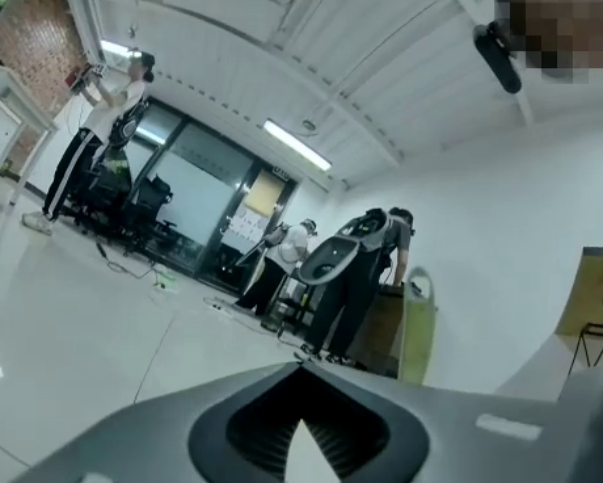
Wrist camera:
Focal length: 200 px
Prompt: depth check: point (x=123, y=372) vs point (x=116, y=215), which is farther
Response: point (x=116, y=215)

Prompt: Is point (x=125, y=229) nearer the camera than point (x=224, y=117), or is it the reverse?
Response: point (x=125, y=229)

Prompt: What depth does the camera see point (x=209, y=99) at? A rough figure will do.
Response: 10 feet

